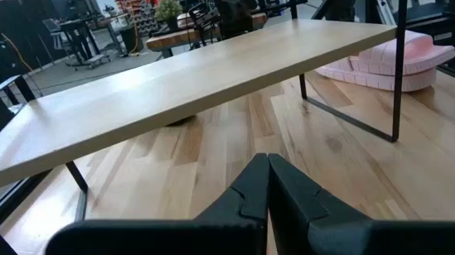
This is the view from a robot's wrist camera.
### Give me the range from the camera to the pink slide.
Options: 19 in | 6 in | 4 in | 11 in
19 in

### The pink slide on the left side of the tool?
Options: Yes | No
No

